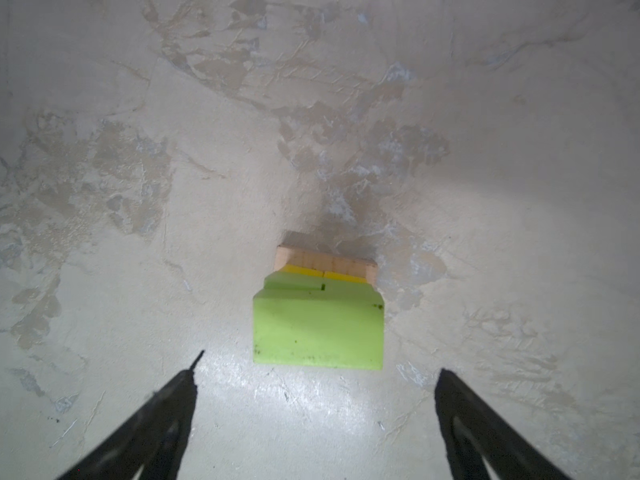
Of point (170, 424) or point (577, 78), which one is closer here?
point (170, 424)

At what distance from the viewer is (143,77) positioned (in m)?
0.22

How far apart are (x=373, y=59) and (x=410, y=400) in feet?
0.81

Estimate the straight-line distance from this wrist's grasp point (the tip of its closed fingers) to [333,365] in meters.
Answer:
0.03

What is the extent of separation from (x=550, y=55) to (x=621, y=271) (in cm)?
15.1

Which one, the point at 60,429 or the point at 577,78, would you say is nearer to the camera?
the point at 577,78

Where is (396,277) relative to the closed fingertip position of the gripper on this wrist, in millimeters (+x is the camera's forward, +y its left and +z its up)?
(114, -61, 23)

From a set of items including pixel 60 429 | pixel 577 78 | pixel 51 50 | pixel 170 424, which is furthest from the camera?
pixel 60 429

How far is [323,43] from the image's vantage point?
0.20 m

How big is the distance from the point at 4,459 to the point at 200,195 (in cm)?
30.4

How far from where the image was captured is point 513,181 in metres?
0.20

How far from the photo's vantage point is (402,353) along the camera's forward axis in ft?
0.70

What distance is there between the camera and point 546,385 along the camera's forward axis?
0.20m

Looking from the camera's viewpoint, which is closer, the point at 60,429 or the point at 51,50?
the point at 51,50

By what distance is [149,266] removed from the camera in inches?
8.90

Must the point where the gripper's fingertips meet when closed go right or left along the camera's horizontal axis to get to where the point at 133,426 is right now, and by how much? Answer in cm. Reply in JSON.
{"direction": "left", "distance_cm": 4.5}

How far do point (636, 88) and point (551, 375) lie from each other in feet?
0.65

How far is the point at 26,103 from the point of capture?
0.743ft

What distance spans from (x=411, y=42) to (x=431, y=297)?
0.581ft

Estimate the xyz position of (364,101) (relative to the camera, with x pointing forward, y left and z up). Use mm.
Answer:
(202, -33, 98)

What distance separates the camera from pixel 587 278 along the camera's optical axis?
0.648 ft

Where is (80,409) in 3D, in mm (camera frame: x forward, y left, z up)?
(241, 215, -142)

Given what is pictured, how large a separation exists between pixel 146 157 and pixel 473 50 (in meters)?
0.26

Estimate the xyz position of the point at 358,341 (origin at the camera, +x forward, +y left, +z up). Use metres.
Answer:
(0.123, -0.017, -0.043)

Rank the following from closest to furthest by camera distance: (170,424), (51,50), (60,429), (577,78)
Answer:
(170,424) < (577,78) < (51,50) < (60,429)

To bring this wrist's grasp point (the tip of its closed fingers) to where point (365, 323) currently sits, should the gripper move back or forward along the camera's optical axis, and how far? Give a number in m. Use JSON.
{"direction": "forward", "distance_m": 0.027}

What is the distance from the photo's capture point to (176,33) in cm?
21.1
